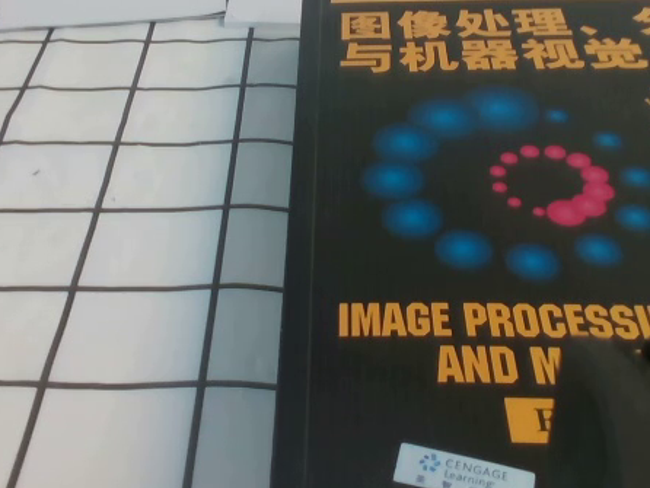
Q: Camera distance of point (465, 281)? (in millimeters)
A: approximately 261 millimeters
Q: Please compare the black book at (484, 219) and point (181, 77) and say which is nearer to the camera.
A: the black book at (484, 219)
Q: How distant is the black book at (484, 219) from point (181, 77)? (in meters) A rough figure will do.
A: approximately 0.18 meters
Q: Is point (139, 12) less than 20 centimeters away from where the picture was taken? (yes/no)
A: no
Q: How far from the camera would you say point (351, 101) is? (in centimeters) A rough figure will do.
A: approximately 33 centimeters
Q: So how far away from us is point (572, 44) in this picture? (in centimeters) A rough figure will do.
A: approximately 35 centimeters
